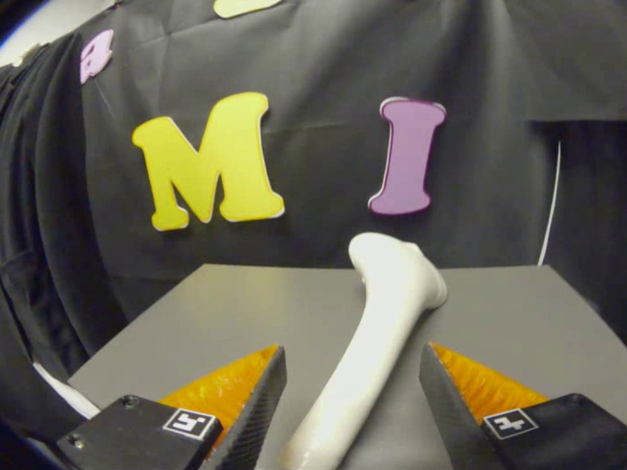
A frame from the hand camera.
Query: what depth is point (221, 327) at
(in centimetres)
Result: 24.8 cm
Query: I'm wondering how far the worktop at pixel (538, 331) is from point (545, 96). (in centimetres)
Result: 47.4 cm
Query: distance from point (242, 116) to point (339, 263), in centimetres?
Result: 42.8 cm
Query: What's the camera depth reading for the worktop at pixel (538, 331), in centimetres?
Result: 16.4 cm
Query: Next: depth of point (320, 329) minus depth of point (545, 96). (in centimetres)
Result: -9.4 cm
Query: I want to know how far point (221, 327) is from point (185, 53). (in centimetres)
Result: 68.2 cm
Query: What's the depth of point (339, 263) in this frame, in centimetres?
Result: 64.5 cm
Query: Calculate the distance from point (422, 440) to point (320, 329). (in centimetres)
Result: 13.6 cm
